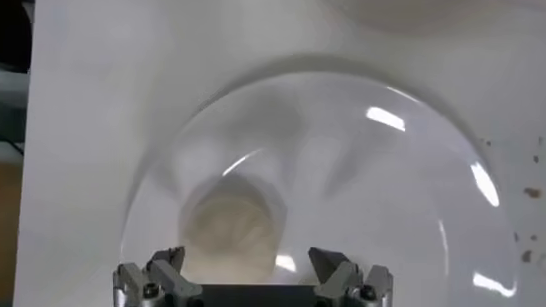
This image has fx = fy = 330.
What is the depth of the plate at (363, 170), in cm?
27.2
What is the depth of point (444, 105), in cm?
28.4
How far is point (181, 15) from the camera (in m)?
0.280
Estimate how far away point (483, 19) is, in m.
0.284
